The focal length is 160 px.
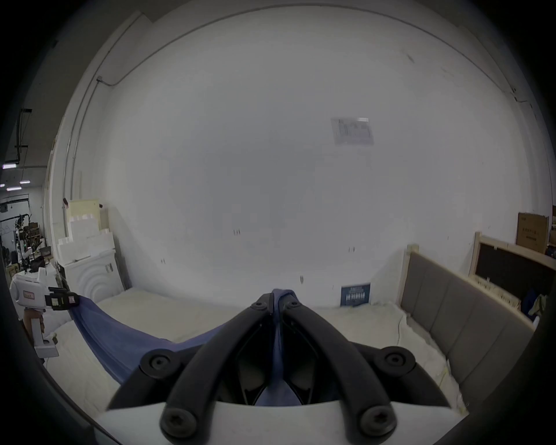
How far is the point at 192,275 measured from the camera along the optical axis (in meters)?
0.967

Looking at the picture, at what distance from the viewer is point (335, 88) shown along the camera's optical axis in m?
0.714

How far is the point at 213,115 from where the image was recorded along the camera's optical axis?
834mm

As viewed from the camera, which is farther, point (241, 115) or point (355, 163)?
point (241, 115)

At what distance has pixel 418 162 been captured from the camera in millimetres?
686

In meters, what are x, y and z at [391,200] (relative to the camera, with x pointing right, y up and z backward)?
(0.603, 0.119, -0.742)

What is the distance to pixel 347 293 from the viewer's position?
82.9 centimetres

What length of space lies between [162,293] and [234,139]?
4.180ft

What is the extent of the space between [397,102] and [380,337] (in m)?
1.281

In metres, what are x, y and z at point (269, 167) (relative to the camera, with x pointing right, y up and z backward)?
(-0.047, 0.286, -0.823)

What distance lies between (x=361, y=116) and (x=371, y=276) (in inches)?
35.28

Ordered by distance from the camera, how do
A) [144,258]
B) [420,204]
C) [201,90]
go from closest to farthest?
1. [420,204]
2. [201,90]
3. [144,258]

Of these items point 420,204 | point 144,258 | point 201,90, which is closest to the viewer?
point 420,204

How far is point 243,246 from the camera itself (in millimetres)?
888

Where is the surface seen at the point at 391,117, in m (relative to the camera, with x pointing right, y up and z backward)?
(0.666, 0.616, -0.682)

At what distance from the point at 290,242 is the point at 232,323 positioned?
0.785 meters

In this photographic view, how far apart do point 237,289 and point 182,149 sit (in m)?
0.962

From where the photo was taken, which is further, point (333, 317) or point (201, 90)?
point (201, 90)

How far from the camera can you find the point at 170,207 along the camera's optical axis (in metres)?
0.946

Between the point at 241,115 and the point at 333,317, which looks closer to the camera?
the point at 333,317

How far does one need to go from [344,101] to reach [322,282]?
3.376 ft

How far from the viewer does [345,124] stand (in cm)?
73.8

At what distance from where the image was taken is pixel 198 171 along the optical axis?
88.4 cm
